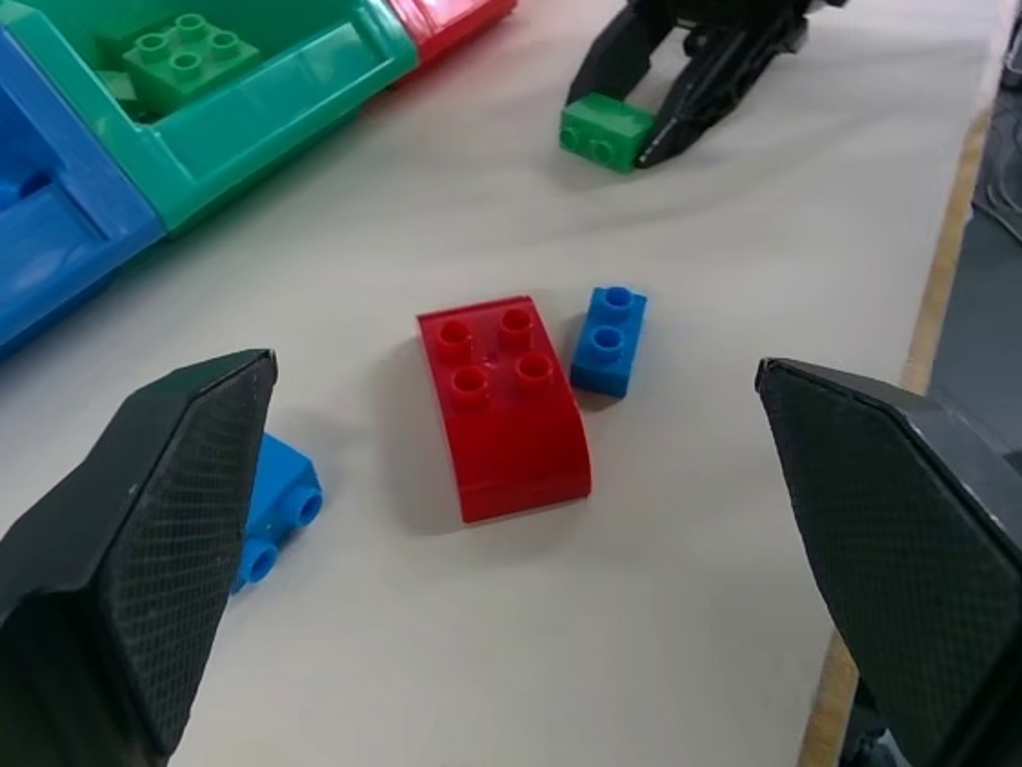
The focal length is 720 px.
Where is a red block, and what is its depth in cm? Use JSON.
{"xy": [513, 426], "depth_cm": 16.7}
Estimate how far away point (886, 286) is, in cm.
21.1
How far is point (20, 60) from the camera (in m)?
0.195
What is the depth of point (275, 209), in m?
0.254
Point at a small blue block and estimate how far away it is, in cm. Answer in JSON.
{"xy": [606, 349], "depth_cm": 18.6}
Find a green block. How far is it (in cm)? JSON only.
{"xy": [602, 129], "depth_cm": 25.5}
